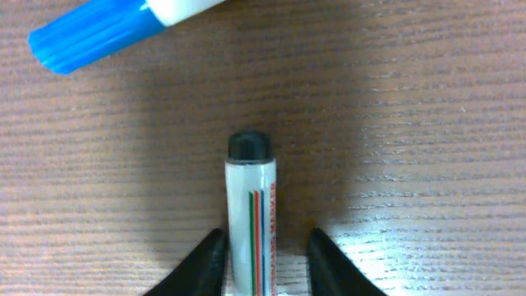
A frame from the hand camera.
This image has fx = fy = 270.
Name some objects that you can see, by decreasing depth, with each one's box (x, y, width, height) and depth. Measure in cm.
- blue capped marker: [29, 0, 195, 75]; 7.9 cm
- white pen with black cap: [225, 132, 51, 164]; 7.9 cm

